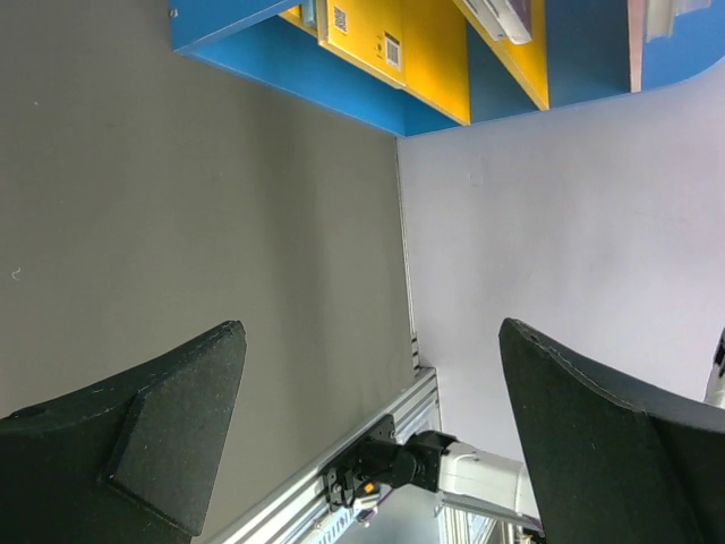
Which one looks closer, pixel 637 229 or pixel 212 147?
pixel 212 147

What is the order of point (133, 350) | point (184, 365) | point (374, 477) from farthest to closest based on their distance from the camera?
1. point (374, 477)
2. point (133, 350)
3. point (184, 365)

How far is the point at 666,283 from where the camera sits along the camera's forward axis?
0.733m

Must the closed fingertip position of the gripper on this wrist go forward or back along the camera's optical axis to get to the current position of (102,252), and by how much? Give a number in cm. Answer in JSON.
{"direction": "forward", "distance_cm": 23.2}

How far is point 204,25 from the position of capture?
424mm

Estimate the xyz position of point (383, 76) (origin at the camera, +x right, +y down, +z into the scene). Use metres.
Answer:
(0.016, -0.211, 0.474)

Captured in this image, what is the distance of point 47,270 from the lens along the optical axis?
1.131ft

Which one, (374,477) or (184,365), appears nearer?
(184,365)

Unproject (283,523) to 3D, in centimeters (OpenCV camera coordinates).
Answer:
(-10.8, 32.0, 56.2)

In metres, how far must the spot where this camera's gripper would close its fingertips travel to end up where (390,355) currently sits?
0.684

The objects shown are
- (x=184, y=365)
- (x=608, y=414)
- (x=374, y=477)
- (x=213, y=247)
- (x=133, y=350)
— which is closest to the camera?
(x=608, y=414)

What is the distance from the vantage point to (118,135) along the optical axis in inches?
15.60

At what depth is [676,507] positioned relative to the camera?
6.3cm

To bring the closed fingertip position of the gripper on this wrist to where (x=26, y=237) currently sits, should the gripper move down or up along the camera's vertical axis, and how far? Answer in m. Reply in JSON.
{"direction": "up", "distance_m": 0.046}

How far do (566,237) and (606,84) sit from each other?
0.257 m

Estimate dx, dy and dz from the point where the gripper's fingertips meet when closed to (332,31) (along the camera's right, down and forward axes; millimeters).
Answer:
(-33, -234, 242)

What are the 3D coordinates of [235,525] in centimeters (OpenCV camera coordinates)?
(-15.1, 28.6, 49.6)

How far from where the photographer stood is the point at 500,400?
3.014 ft

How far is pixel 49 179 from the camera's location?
348 millimetres

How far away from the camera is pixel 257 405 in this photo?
1.747 feet

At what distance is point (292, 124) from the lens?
602mm

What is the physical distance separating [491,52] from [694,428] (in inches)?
32.78

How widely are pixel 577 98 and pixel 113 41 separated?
0.656 meters

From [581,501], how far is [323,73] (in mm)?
661

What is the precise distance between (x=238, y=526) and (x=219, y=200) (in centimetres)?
37.1

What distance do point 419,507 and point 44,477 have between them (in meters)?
0.958

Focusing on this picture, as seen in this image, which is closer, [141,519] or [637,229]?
[141,519]
